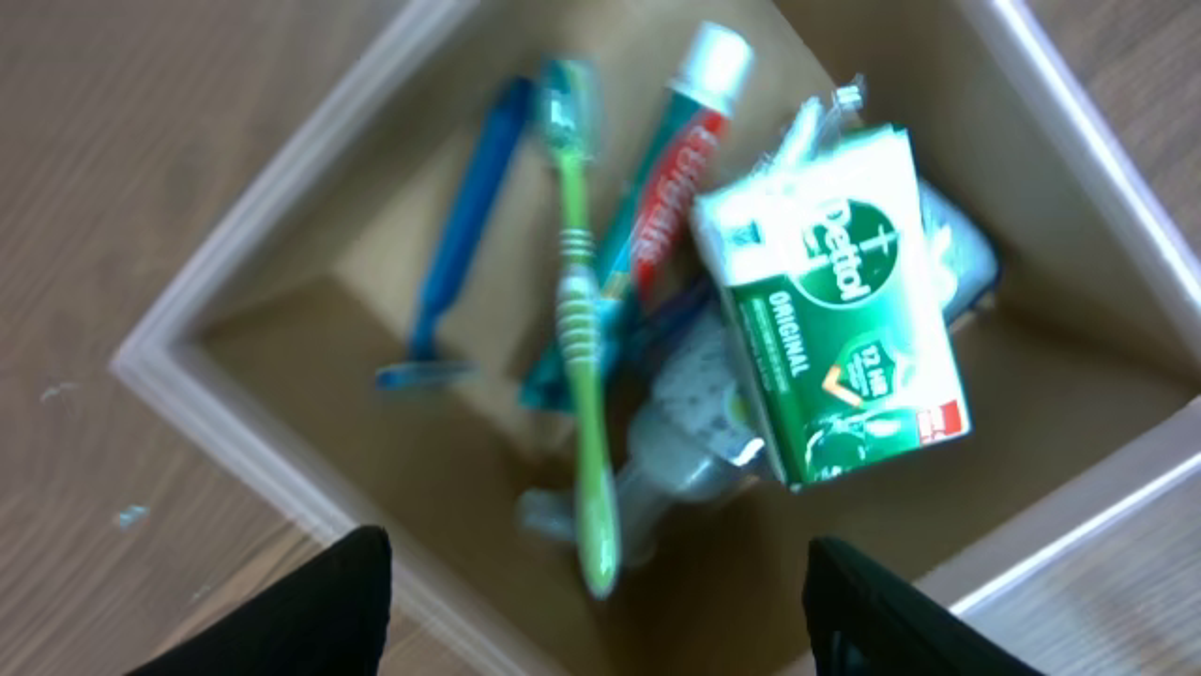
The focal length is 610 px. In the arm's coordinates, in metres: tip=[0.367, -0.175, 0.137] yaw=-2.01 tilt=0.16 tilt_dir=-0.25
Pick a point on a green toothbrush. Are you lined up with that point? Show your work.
Green toothbrush: at (569, 91)
Where the gripper would land: (612, 337)
Gap right in the image ≈ -0.014 m
Gap up in the image ≈ 0.079 m
Image right, in the arm's axes = (cos(yaw), sin(yaw)) = (cos(-2.01), sin(-2.01)) = (-0.425, -0.905)
Image up, in the arm's axes = (-sin(yaw), cos(yaw)) = (0.905, -0.425)
Move = gap right * image right + gap up * image up = -0.014 * (-0.425, -0.905) + 0.079 * (0.905, -0.425) = (0.077, -0.021) m
Target = tip + move = (0.367, -0.175) + (0.077, -0.021) = (0.444, -0.196) m
Distance to move = sqrt(0.077^2 + (-0.021)^2) = 0.080 m
Lined up (within 0.02 m)? 0.080 >= 0.02, so no
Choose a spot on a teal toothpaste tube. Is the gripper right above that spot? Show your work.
Teal toothpaste tube: at (640, 241)
Where the gripper would land: (612, 337)
Gap right in the image ≈ 0.009 m
Gap up in the image ≈ 0.032 m
Image right, in the arm's axes = (cos(yaw), sin(yaw)) = (cos(-2.01), sin(-2.01)) = (-0.425, -0.905)
Image up, in the arm's axes = (-sin(yaw), cos(yaw)) = (0.905, -0.425)
Move = gap right * image right + gap up * image up = 0.009 * (-0.425, -0.905) + 0.032 * (0.905, -0.425) = (0.025, -0.022) m
Target = tip + move = (0.367, -0.175) + (0.025, -0.022) = (0.392, -0.197) m
Distance to move = sqrt(0.025^2 + (-0.022)^2) = 0.033 m
Lined up (within 0.02 m)? 0.033 >= 0.02, so no
